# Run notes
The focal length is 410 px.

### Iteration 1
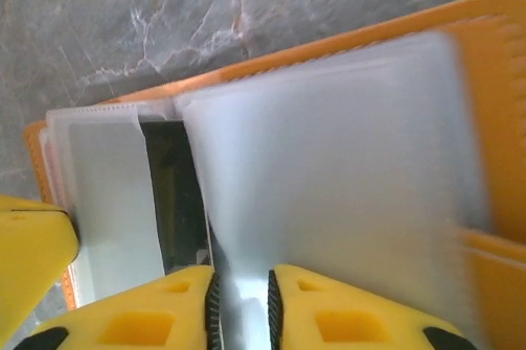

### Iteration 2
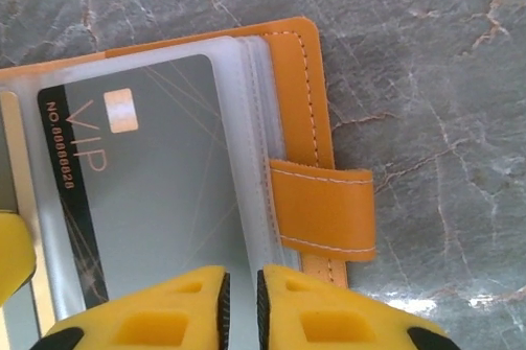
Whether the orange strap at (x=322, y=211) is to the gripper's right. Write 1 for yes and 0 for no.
1
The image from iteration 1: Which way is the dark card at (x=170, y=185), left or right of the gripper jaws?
Left.
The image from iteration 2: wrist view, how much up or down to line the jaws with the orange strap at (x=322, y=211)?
1.2 cm up.
